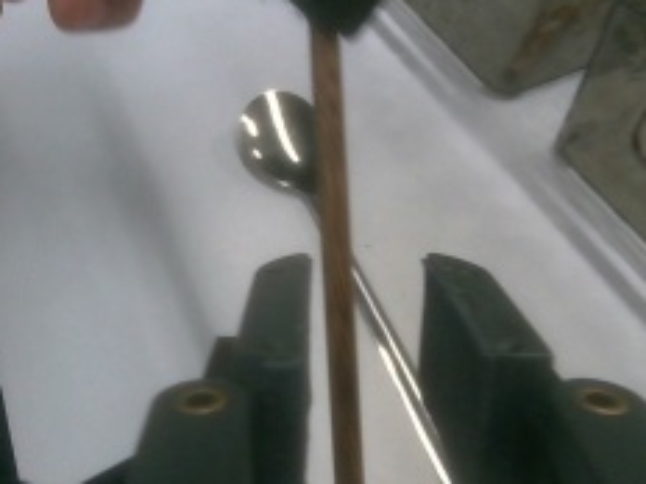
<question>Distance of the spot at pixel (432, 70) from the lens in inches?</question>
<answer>11.8in.</answer>
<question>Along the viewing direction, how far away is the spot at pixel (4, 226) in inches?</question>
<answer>9.6in.</answer>
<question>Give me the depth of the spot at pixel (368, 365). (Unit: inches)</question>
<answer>8.3in.</answer>
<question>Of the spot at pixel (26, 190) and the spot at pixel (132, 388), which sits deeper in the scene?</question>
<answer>The spot at pixel (26, 190).</answer>
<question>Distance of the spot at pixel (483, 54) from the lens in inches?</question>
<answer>11.1in.</answer>
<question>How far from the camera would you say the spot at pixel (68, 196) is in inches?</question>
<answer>9.9in.</answer>
